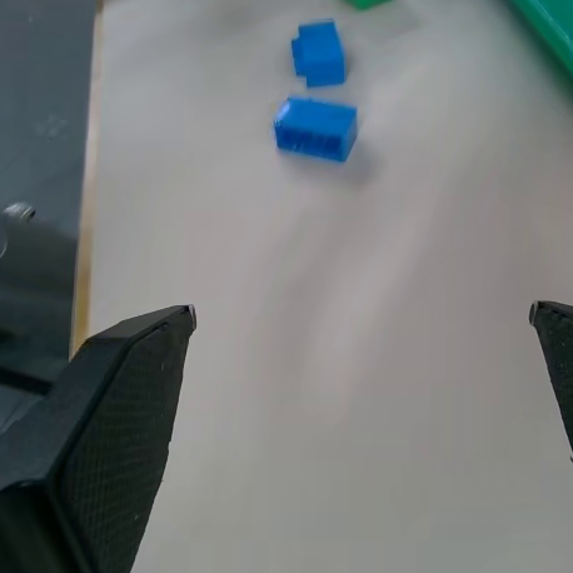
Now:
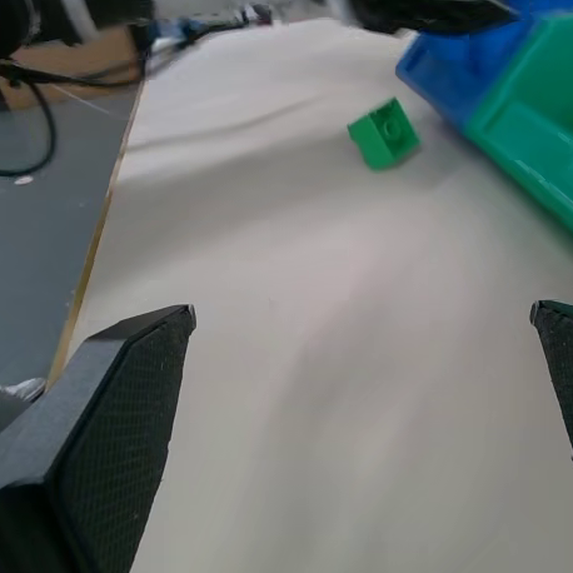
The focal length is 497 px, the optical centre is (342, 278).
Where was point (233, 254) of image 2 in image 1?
[237, 82]
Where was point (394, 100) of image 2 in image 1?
out of view
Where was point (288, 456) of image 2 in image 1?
[305, 269]
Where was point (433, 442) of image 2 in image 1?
[427, 260]
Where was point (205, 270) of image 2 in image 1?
[211, 98]
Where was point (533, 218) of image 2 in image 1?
[534, 56]
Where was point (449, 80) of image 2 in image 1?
out of view
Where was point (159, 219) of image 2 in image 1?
[154, 39]
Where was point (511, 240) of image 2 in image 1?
[510, 79]
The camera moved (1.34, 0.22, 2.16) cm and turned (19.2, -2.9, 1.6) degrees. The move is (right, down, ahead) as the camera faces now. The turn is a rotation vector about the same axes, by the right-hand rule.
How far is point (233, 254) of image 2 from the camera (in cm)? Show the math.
Match in image 1: (237, 82)
Lens distortion: small
Corrected for the turn = (237, 82) rotated by (-19.2, 2.9, -1.6) degrees = (267, 261)
Disparity in x = 267 - 233 = 34 px
Pixels from centre = 267 - 342 = -75 px
Depth = (focal length * move right - pixels from centre * move ahead) / disparity = (497 * 1.34 - (-75) * 2.16) / 34 = (665.98 - (-162)) / 34 = 827.98 / 34 = 24.4 cm
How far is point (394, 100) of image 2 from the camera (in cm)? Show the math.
Match in image 1: out of view, so can't triangulate
Depth by eye ~ 29.5 cm
